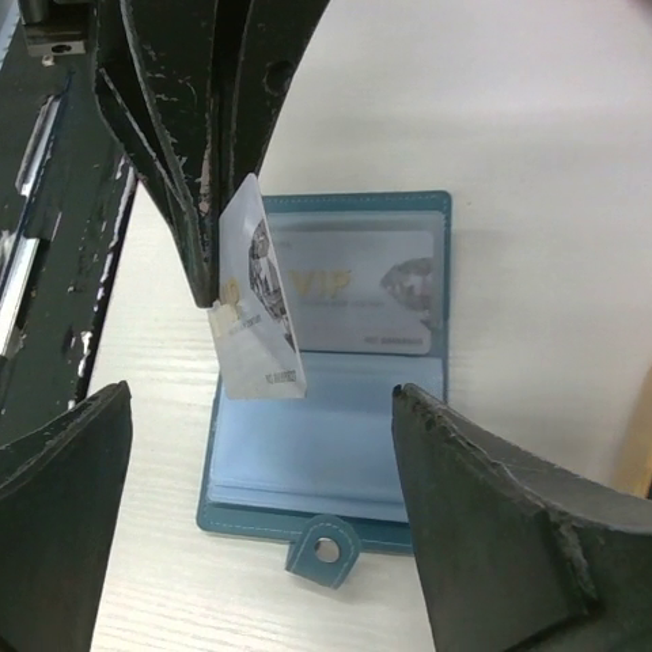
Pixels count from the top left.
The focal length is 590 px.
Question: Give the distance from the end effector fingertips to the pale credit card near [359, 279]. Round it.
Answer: ~13 cm

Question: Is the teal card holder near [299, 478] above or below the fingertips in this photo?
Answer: Below

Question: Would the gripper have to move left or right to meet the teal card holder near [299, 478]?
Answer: Right

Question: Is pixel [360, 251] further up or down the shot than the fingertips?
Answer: Up

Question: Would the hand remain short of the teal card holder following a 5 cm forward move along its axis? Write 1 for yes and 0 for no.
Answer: 0

